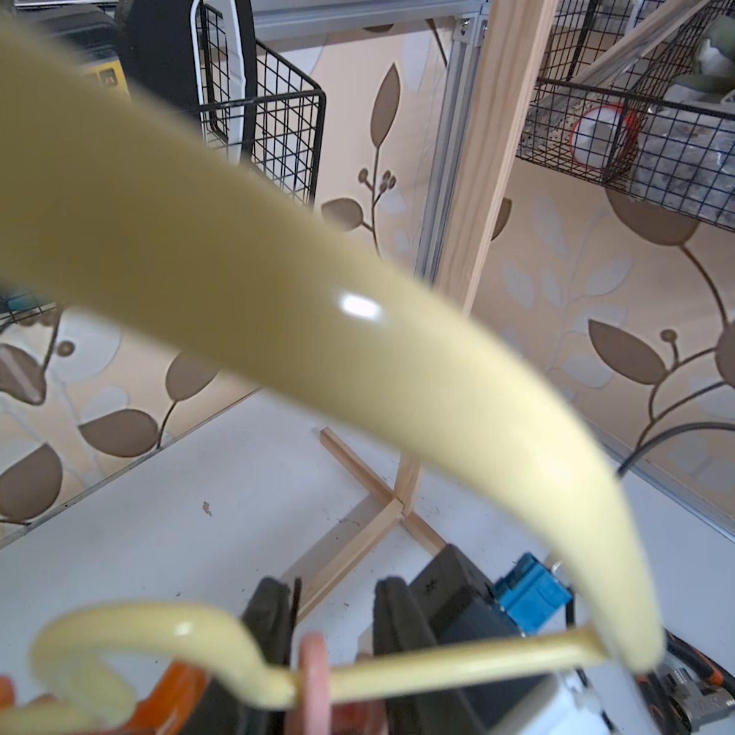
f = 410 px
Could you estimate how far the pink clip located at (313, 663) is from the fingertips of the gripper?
1.2in
